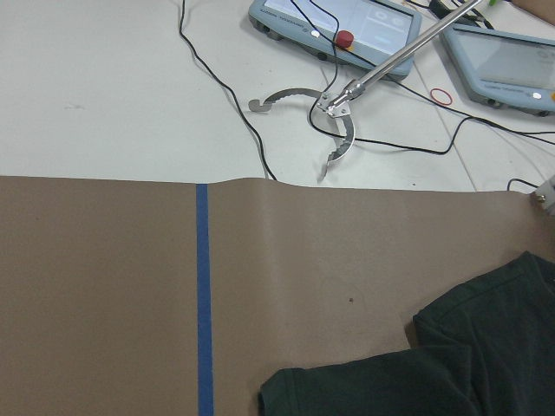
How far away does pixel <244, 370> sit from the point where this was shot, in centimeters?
~28.5 centimeters
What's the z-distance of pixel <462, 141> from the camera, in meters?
~0.657 meters
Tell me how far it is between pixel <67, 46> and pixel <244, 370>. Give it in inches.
~21.4 inches
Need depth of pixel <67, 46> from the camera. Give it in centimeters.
~58.7 centimeters
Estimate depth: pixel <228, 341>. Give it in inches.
~11.6 inches
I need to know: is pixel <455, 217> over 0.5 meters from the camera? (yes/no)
no
